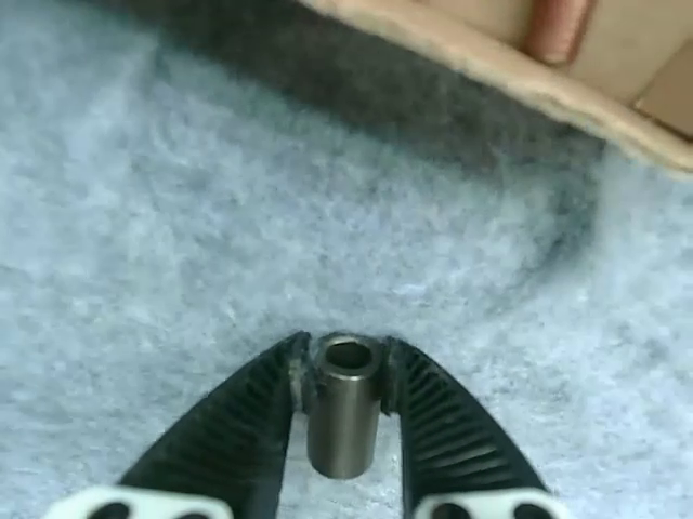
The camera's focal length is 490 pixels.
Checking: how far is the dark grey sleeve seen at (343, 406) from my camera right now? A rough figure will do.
111 millimeters.

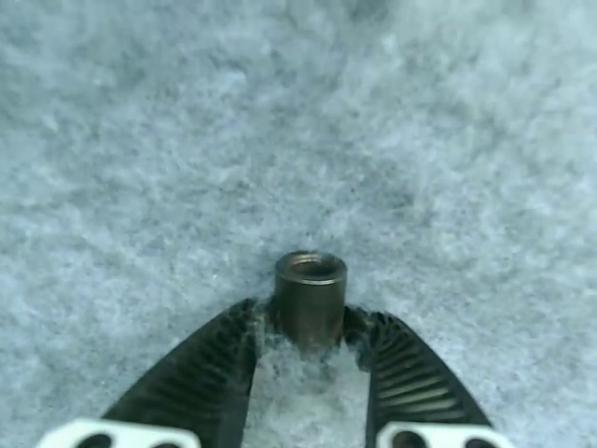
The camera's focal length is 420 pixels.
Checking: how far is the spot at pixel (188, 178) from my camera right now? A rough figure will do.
100 millimeters.

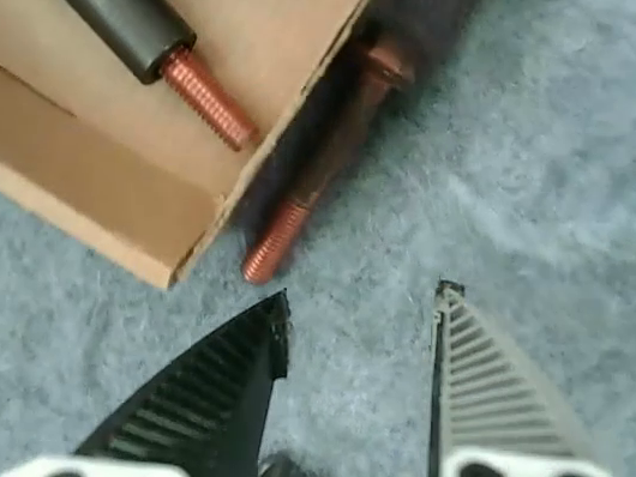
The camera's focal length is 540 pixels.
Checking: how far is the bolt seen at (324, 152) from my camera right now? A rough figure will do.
137 millimeters.

